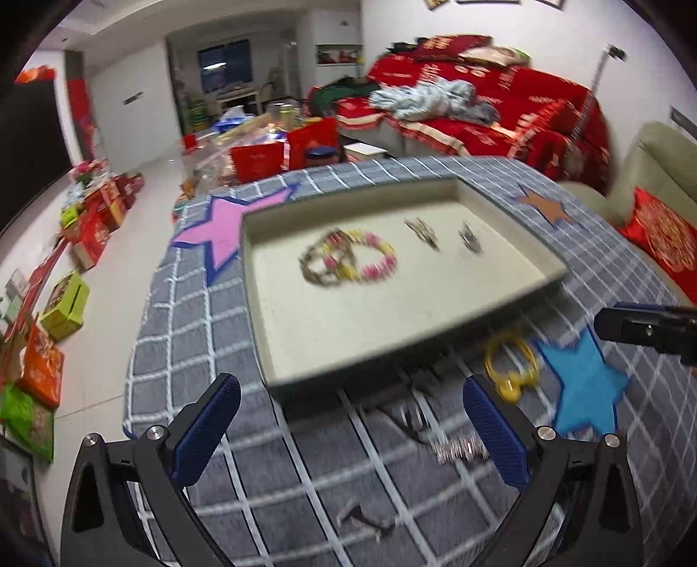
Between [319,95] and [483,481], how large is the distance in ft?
9.74

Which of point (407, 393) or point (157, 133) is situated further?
point (157, 133)

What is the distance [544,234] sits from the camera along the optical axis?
297 millimetres

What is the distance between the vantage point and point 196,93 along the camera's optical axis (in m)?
3.48

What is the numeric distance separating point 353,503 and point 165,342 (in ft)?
0.66

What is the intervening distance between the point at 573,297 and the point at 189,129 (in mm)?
5756

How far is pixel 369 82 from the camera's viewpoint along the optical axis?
88.13 inches

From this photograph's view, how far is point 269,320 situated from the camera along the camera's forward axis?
0.21 m

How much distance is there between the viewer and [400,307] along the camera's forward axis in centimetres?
21.5

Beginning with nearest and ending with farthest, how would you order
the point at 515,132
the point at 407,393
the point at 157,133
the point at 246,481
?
the point at 246,481
the point at 407,393
the point at 515,132
the point at 157,133

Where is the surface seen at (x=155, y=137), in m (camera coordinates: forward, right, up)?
(2.847, -3.124, 2.567)

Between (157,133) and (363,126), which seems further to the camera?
(157,133)

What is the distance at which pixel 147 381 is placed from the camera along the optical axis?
170 millimetres

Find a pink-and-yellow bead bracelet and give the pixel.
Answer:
(375, 257)

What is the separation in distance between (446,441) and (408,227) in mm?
228

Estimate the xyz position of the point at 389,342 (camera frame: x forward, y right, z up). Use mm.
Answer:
(193, 27, -32)

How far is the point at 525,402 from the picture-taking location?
15.4 centimetres

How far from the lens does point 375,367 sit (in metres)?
0.16
